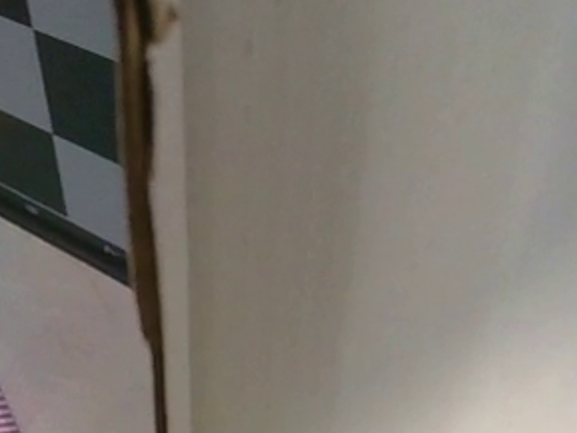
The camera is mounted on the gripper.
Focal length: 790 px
pixel (4, 42) depth	24.1 cm
estimated depth of pixel (88, 196)	26.8 cm
larger camera distance pixel (0, 332) or pixel (104, 356)	pixel (0, 332)
pixel (14, 40) distance to camera	23.8 cm
depth to pixel (100, 212)	27.1 cm
pixel (70, 6) range from camera	21.6 cm
real distance pixel (0, 332) to pixel (88, 196)	27.4 cm
line length pixel (14, 40) to pixel (100, 212)	6.5 cm
